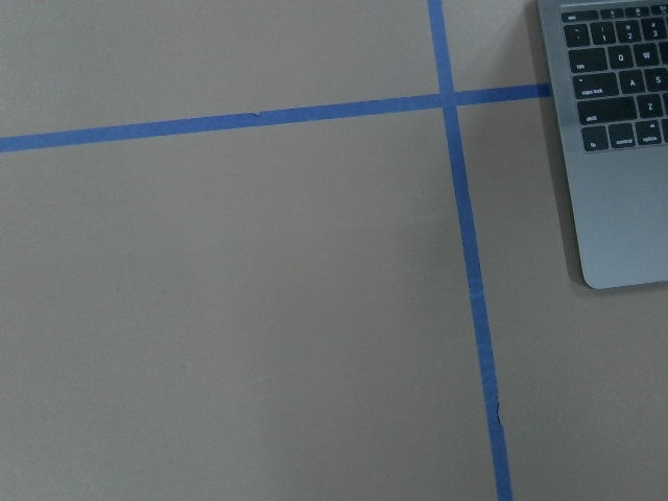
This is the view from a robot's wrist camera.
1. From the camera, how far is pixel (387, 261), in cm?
~32.7 cm
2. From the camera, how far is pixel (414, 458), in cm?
~31.5 cm
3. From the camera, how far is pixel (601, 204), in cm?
~32.9 cm
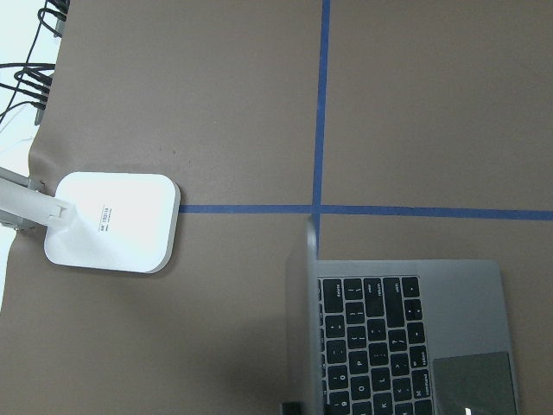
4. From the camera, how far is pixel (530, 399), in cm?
~36.3 cm
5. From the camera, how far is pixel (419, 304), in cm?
~36.9 cm
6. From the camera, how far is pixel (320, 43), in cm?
~50.3 cm
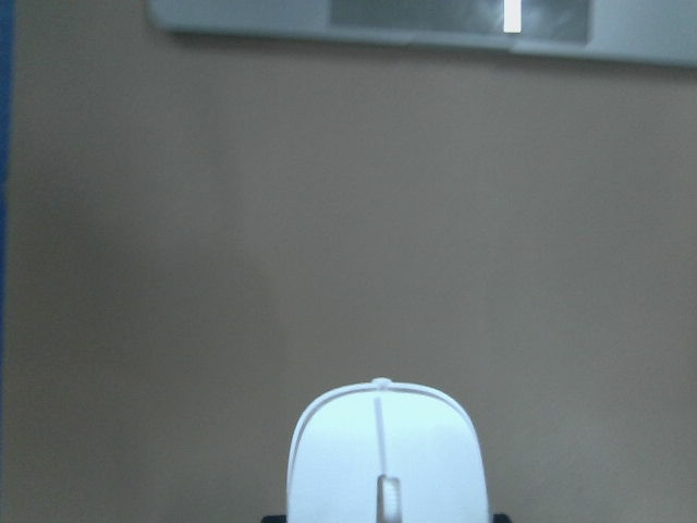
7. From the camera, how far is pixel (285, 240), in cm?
~24.8 cm
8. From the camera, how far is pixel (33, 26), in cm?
~23.4 cm
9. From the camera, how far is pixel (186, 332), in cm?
~24.4 cm
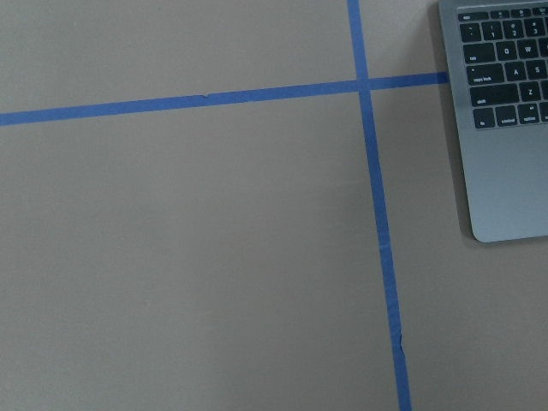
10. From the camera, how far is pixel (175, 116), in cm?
~33.0 cm
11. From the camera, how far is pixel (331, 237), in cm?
~32.6 cm
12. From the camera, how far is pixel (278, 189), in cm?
~32.8 cm
